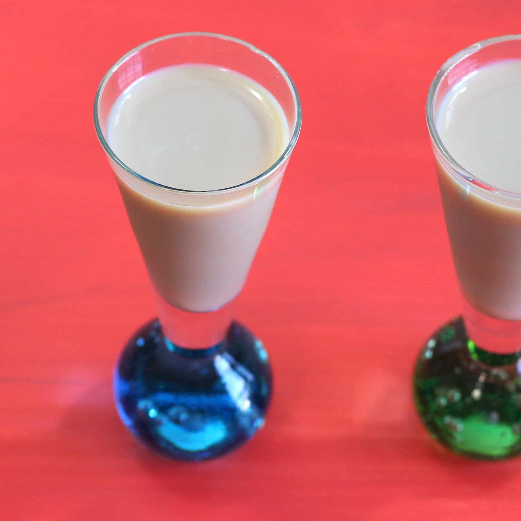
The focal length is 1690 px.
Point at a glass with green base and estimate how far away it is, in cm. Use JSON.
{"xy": [506, 274], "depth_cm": 39.6}
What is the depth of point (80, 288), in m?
0.46
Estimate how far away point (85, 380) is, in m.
0.45
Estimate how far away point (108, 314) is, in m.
0.46
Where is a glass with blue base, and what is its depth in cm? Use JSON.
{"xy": [196, 266], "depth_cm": 38.9}
